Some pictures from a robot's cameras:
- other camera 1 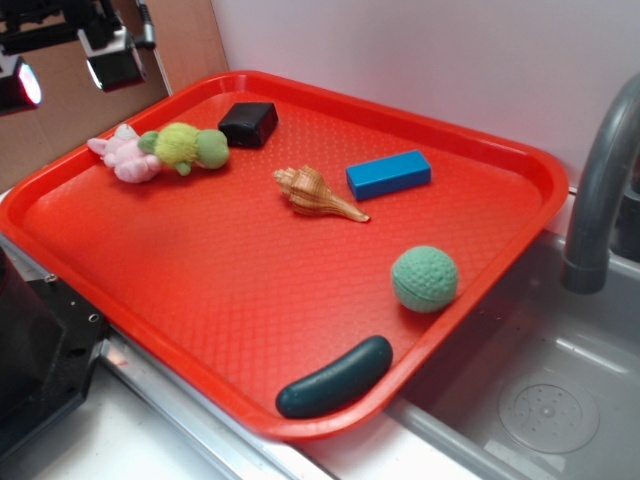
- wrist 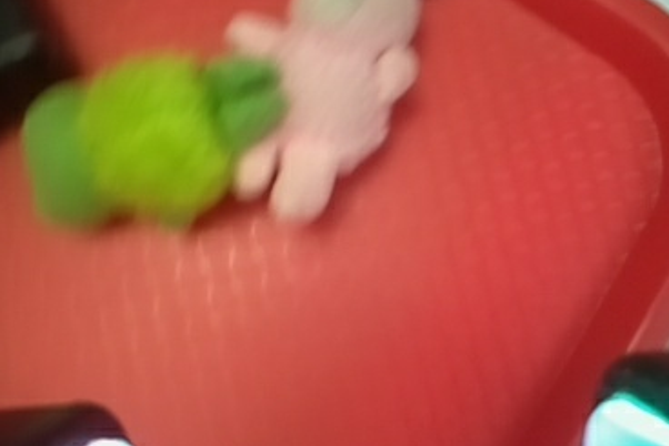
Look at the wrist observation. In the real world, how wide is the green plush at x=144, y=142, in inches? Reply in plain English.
Best guess: 1.6 inches.

